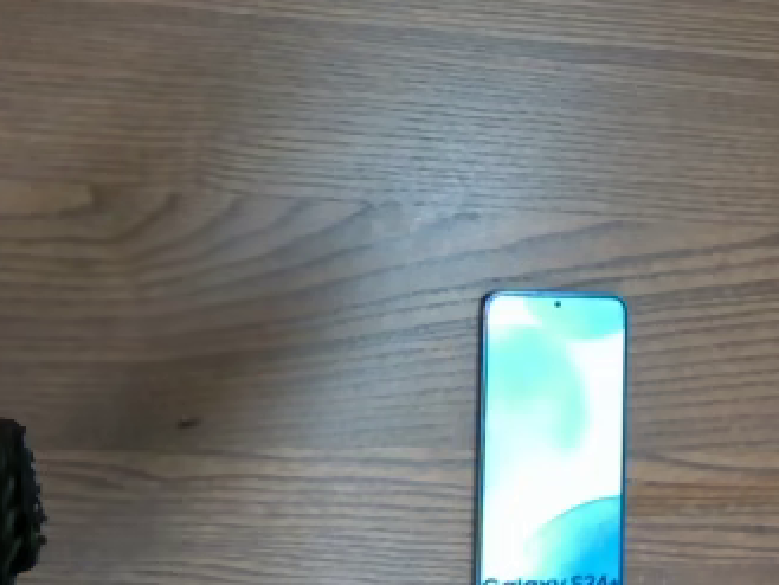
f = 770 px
How do I reposition the tool tip sideways and up or down so it's aimed at the phone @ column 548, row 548?
Answer:
67 mm to the right and 250 mm down.
What's the along-axis gap between the gripper tips and the phone?
Answer:
191 mm.
